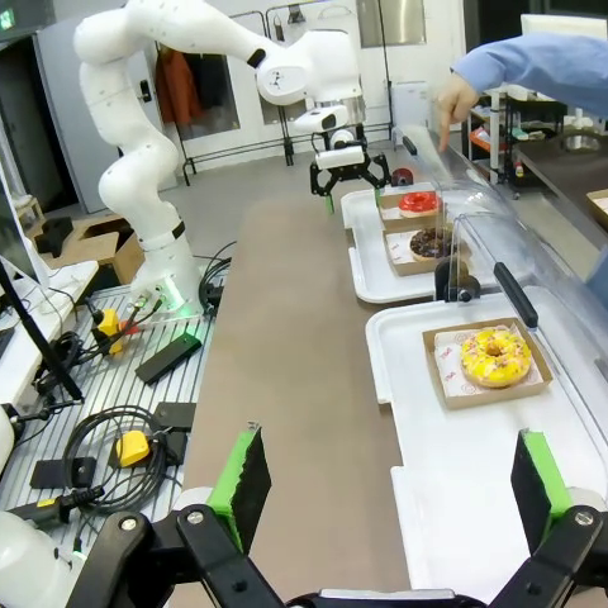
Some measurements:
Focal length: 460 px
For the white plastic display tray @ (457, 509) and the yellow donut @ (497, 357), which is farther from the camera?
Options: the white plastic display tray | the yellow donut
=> the yellow donut
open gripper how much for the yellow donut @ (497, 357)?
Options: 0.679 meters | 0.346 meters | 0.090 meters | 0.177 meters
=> 0.090 meters
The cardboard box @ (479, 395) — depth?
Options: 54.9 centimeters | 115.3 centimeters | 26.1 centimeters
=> 54.9 centimeters
